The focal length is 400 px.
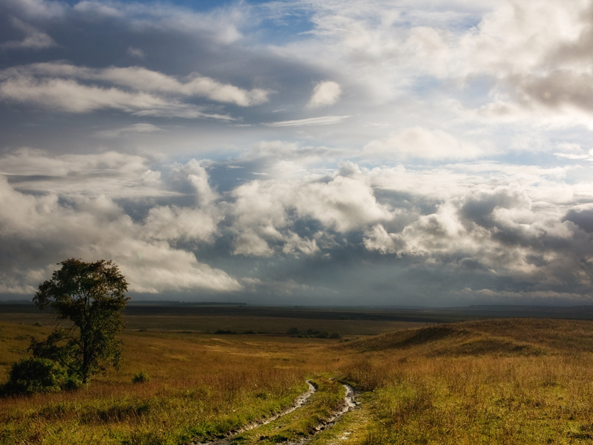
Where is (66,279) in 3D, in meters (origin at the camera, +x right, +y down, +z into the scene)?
(-17.78, 4.39, 30.79)

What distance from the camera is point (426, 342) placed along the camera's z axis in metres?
56.2

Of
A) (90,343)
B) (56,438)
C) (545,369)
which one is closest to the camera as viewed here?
(56,438)

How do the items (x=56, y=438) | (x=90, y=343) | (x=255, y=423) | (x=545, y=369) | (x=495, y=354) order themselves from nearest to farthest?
(x=56, y=438)
(x=255, y=423)
(x=545, y=369)
(x=90, y=343)
(x=495, y=354)

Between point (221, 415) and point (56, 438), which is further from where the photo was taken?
point (221, 415)

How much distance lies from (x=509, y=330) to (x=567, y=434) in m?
42.8

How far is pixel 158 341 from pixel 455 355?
5268cm

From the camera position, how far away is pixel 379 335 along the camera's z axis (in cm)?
7326

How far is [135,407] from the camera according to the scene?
1903 cm

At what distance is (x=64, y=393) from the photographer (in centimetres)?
2583

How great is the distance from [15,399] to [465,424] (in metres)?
24.8

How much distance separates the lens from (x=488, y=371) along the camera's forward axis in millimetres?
25312

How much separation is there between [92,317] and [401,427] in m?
26.3

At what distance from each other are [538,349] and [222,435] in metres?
33.6

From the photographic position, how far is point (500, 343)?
42.6 metres

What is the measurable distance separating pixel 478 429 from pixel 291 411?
8469 mm

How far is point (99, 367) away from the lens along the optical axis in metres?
32.6

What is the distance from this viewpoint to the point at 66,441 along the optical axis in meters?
13.1

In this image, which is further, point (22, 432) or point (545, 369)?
point (545, 369)

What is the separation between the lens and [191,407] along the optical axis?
60.1ft

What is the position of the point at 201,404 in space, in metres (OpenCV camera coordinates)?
(-4.44, 8.50, 18.67)

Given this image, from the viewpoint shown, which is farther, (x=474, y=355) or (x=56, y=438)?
(x=474, y=355)

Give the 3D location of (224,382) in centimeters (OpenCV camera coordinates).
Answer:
(-448, 990, 2480)
